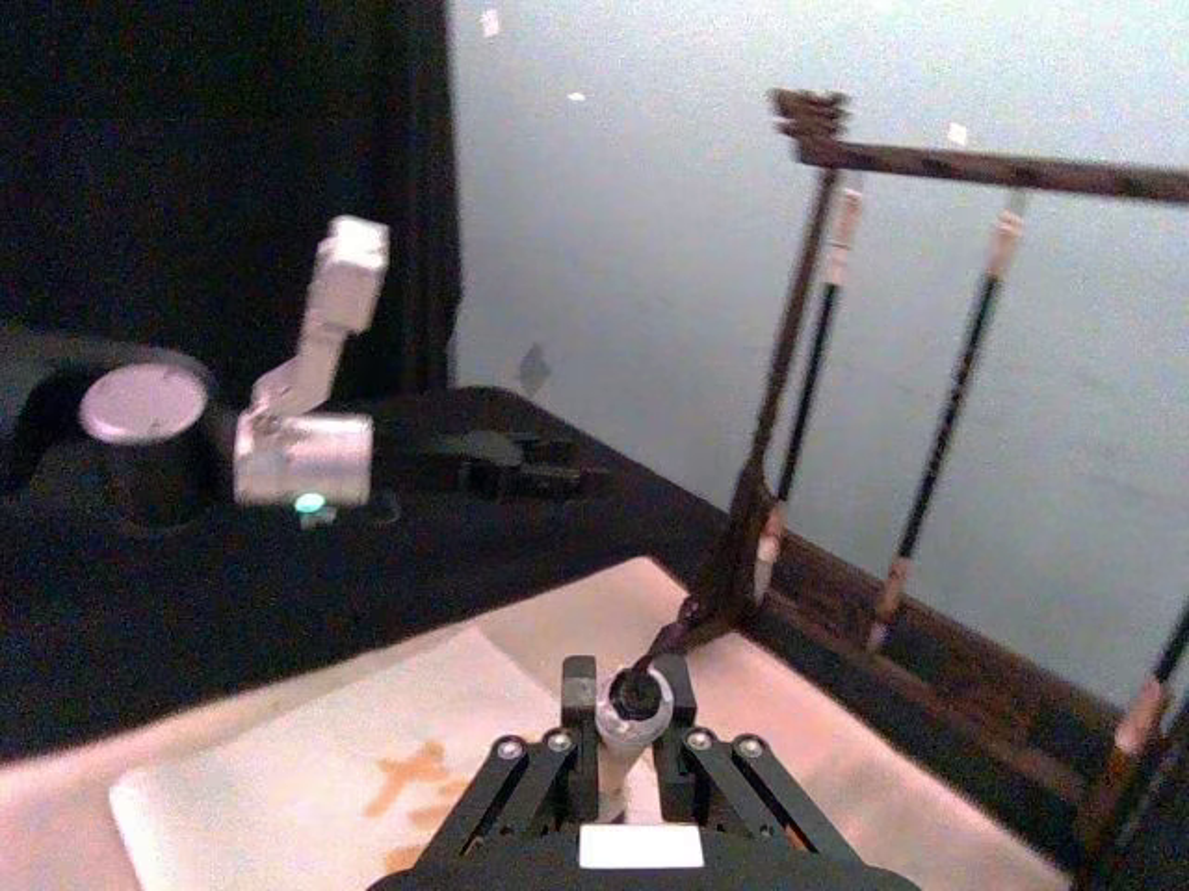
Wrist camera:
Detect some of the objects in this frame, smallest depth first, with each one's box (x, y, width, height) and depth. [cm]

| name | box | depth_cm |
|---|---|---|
| dark wooden brush rack | [654, 89, 535, 785] | 38.5 |
| white paper sheet | [110, 629, 449, 262] | 38.6 |

